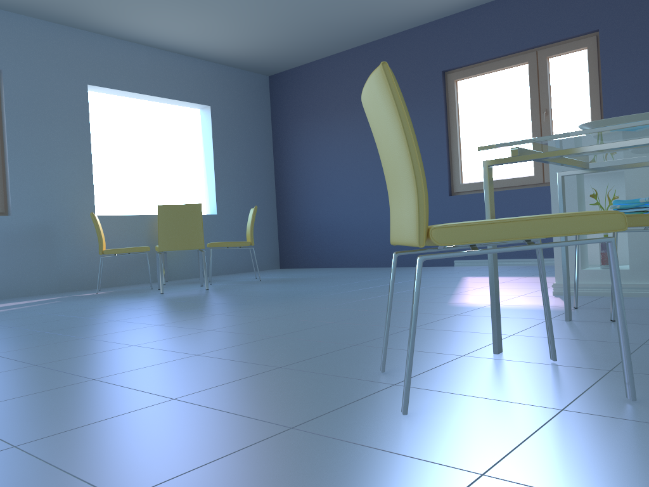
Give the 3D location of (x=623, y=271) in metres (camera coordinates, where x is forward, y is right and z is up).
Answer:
(2.67, 1.42, -0.13)

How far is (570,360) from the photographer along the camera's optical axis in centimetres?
148

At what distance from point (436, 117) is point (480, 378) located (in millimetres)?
4730

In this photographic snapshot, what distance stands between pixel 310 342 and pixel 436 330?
1.53 ft

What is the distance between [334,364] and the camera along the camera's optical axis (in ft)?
5.22

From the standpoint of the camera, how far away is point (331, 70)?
660 centimetres

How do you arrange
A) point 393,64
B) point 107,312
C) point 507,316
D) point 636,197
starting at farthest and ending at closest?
point 393,64 > point 107,312 > point 636,197 > point 507,316

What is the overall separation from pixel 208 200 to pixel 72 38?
220 cm

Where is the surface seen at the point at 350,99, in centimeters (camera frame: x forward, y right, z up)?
(644, 29, 165)

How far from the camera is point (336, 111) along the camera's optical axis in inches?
259

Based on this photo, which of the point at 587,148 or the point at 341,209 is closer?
the point at 587,148

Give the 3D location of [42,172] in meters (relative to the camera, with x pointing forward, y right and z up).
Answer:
(5.08, -2.55, 0.64)

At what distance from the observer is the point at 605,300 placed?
2587 mm

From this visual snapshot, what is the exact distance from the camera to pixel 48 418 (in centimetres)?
123

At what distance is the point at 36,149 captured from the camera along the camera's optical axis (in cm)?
505

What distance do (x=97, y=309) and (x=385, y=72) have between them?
2.96 metres

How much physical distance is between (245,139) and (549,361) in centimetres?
590

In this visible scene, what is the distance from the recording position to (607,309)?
7.56 ft

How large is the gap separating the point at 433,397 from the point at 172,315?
2035 millimetres

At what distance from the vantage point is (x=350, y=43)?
20.4 feet

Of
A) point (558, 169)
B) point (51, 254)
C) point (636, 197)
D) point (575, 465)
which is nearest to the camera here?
point (575, 465)

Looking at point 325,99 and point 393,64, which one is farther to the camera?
point 325,99

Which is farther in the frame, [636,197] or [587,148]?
[636,197]
